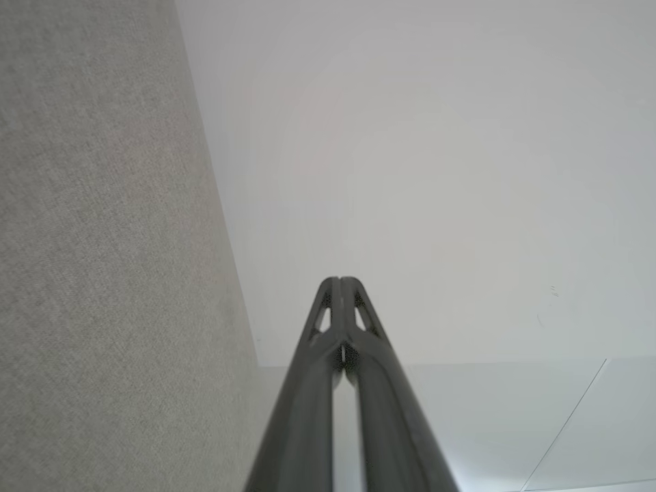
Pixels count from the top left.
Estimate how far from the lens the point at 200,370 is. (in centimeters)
Looks like 32.9 cm.
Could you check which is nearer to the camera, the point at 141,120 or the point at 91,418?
The point at 91,418 is in front.
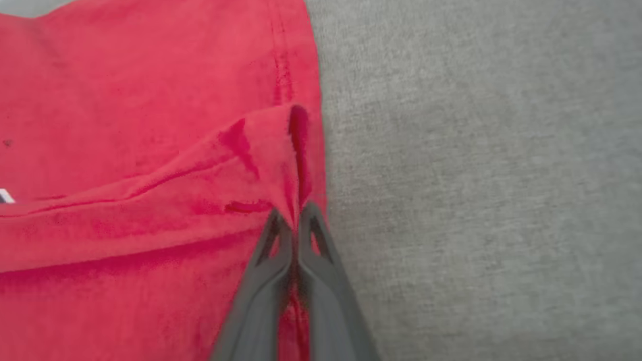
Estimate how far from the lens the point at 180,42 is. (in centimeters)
Looks like 15.0 cm.
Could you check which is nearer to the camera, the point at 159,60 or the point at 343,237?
The point at 343,237 is in front.
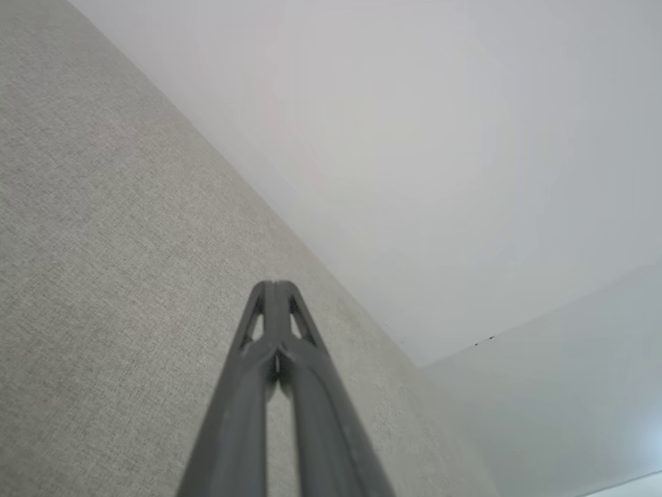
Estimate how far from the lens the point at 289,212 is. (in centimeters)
Looks like 67.7 cm.
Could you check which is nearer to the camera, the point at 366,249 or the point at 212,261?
The point at 212,261 is in front.
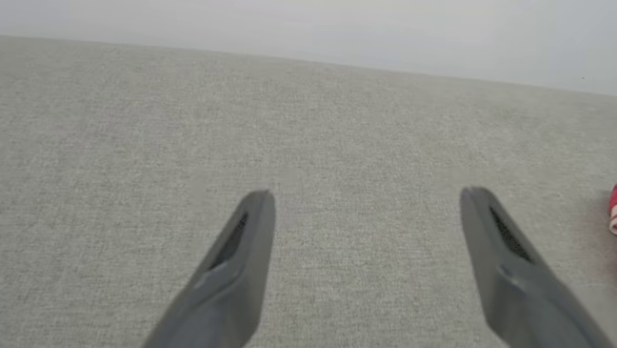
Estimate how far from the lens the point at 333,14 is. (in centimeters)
Looks like 58.5 cm.
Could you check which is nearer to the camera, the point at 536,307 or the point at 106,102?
The point at 536,307 is in front.
